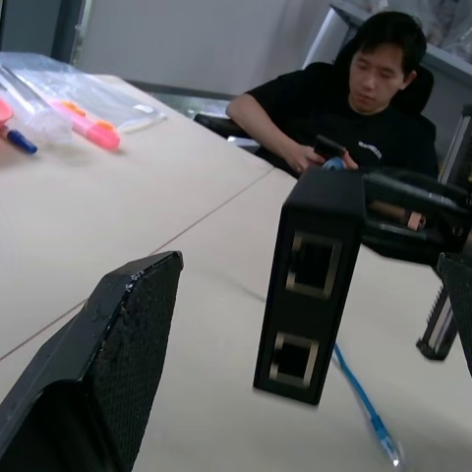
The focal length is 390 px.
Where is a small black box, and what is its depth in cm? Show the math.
Position in the image: (321, 225)
Edges: (270, 277), (347, 291)
Size in the image = √((347 − 270)² + (291 − 277)²) = 78 px
Physical size ≈ 1.9 cm
Depth = focal length × physical size ÷ size in the image = 390 × 1.9 ÷ 78 = 9.5 cm
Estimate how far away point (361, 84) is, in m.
1.035
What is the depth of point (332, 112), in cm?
107.1
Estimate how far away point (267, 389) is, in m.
0.107
